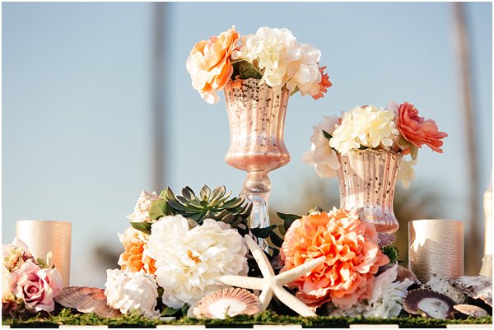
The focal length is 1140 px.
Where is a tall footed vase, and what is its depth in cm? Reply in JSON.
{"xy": [257, 141], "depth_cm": 166.6}
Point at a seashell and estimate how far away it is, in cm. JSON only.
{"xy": [227, 304], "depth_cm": 138.1}
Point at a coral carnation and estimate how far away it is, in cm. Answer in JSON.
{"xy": [339, 255], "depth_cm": 144.6}
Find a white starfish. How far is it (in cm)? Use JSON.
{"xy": [273, 281], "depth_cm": 143.5}
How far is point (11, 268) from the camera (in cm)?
153.1
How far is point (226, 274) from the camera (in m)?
1.48
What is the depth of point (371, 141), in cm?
163.7
